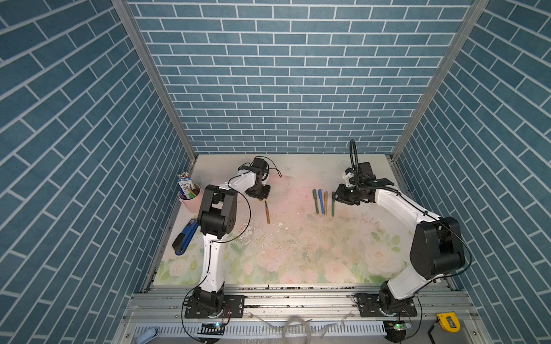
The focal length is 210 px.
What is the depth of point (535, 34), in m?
0.565
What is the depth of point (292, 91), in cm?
97.0
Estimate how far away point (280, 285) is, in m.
0.812
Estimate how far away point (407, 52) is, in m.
0.844
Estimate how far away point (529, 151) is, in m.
0.578
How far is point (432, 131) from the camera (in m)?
0.956
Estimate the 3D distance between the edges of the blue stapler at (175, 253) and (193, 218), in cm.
15.4
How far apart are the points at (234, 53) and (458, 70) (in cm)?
87.7
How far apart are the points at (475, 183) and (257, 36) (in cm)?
95.0
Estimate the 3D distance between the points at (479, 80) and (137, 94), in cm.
124.1
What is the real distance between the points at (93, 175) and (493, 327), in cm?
133.0
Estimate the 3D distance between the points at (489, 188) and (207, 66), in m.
1.127
